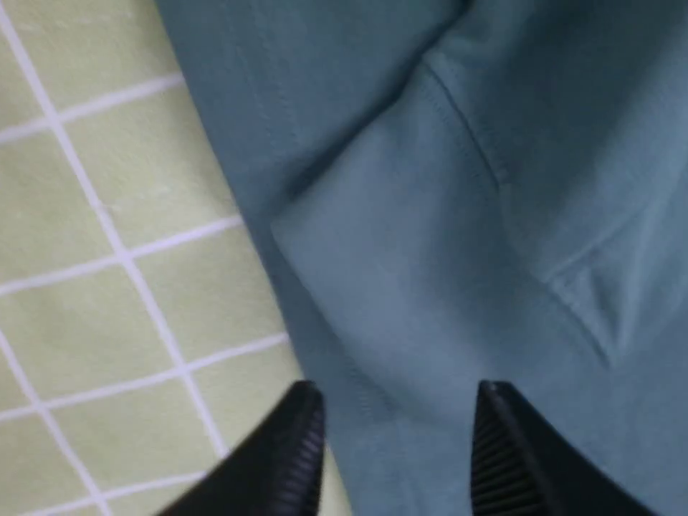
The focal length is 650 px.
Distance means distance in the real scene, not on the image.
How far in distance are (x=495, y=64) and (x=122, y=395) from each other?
14.2 centimetres

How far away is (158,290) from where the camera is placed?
7.26 inches

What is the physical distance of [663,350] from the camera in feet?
0.61

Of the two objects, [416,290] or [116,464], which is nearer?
[416,290]

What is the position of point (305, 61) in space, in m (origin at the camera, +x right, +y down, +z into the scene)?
(-0.009, -0.048, 0.159)

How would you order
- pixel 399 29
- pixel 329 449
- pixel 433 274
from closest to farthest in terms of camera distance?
pixel 399 29 → pixel 433 274 → pixel 329 449

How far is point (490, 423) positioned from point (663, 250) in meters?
0.10

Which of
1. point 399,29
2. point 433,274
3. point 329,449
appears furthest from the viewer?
point 329,449

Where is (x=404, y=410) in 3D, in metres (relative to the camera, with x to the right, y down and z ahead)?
(0.019, 0.047, 0.197)

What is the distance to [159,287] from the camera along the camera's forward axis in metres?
0.18

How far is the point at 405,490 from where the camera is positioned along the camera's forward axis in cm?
20.9

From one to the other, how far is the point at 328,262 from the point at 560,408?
8.5 centimetres

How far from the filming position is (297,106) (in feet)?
0.54

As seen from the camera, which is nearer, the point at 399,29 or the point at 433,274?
the point at 399,29

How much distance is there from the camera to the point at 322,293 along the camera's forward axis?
0.599ft

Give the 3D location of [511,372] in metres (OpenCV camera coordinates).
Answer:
(0.050, 0.034, 0.190)

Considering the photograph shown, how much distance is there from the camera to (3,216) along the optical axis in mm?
178

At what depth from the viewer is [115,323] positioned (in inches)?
7.44

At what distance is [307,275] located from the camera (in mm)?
181

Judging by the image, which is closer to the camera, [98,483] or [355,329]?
[355,329]

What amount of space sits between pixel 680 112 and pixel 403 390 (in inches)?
4.23

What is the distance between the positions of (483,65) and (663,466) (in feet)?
0.46

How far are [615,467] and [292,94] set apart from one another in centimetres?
15.2
